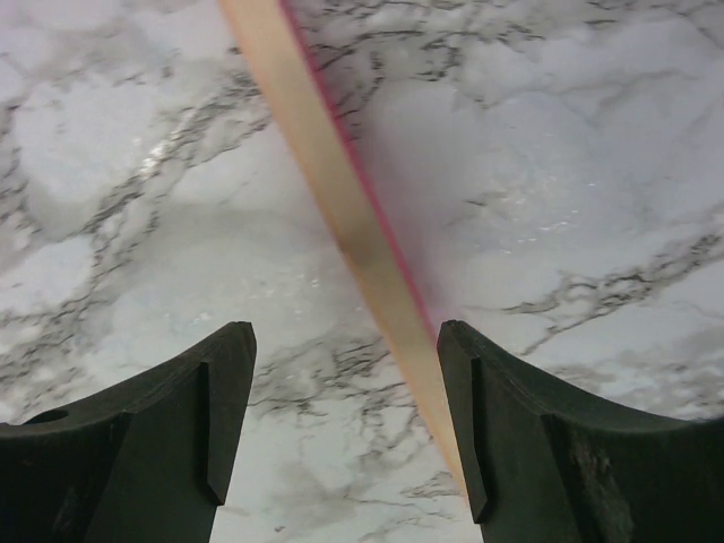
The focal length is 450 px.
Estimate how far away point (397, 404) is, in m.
0.21
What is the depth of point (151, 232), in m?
0.18
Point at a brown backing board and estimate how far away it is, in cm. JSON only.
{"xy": [263, 27], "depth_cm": 13.8}
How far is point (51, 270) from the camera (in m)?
0.20
